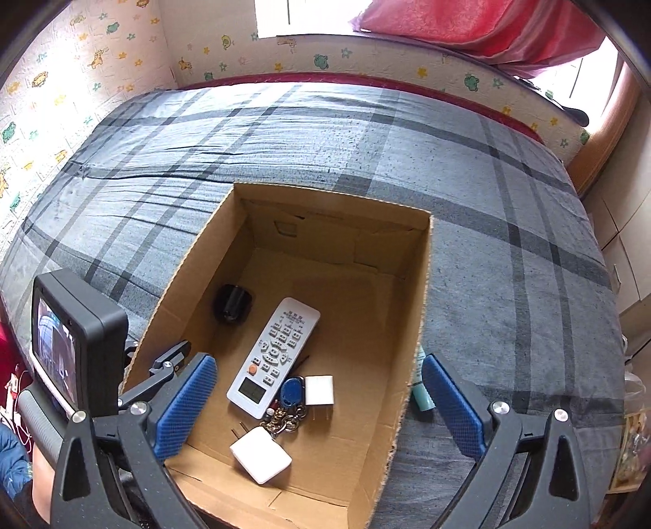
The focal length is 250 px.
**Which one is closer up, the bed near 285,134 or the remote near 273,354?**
remote

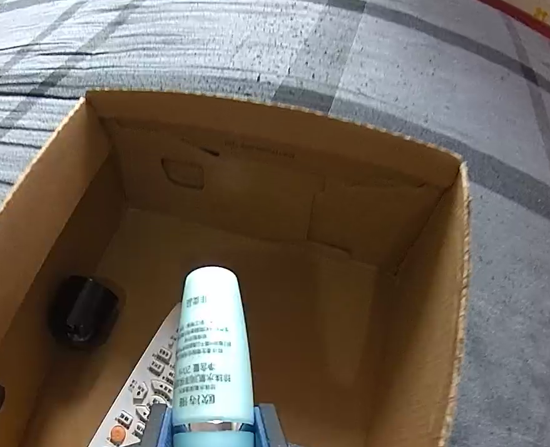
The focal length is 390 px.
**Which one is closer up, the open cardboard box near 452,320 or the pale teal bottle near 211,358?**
pale teal bottle

